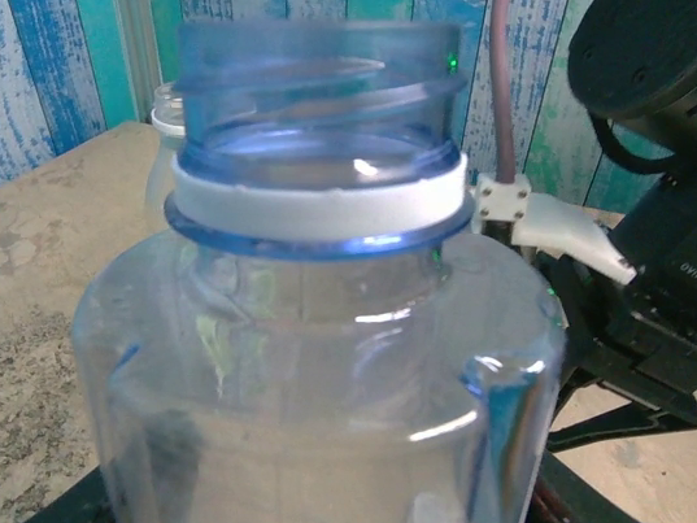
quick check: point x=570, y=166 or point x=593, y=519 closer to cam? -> Point x=593, y=519 sits closer.
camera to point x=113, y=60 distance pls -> 69.7 centimetres, roughly.
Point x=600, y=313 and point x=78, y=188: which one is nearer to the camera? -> Pretty sure it's point x=600, y=313.
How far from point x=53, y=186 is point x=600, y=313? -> They're about 57.3 centimetres apart.
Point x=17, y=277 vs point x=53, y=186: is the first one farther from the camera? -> no
